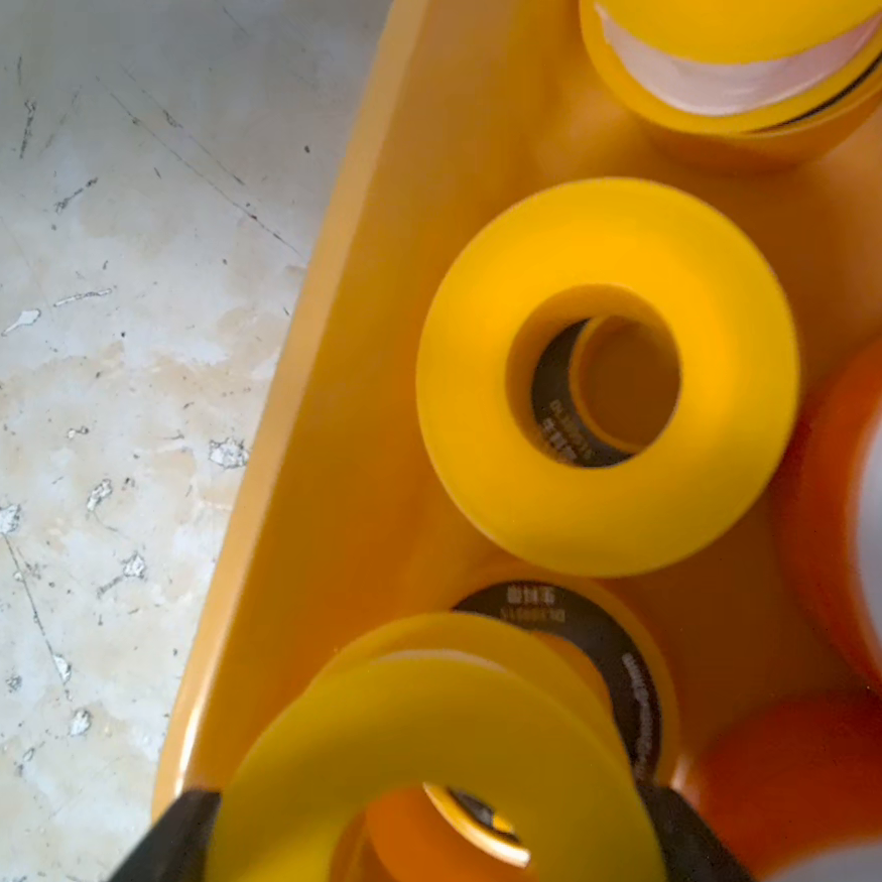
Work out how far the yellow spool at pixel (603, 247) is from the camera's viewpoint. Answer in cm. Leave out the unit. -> 10.2
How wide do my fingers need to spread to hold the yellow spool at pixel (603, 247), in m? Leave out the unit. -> 0.055
